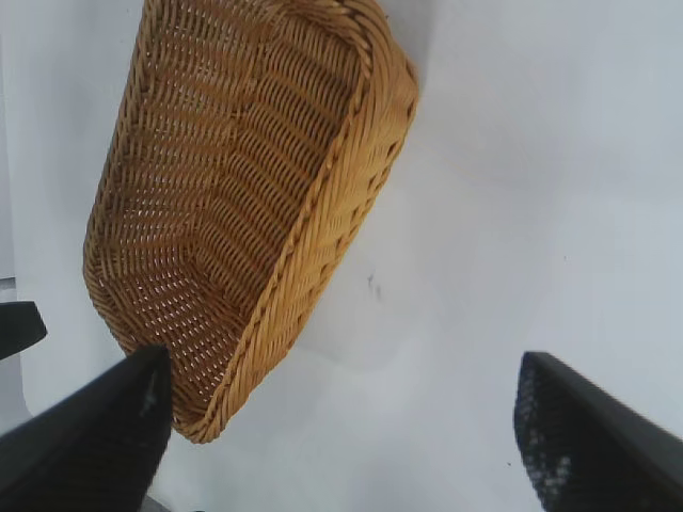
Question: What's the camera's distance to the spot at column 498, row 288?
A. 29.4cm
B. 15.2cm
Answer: A.

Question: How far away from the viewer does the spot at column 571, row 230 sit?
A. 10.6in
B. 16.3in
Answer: A.

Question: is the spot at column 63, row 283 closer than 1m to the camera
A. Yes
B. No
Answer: A.

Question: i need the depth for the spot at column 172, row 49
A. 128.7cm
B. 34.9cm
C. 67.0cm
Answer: B.

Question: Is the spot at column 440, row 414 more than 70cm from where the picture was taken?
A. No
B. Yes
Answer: A.

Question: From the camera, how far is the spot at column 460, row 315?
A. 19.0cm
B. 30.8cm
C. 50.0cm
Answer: B.

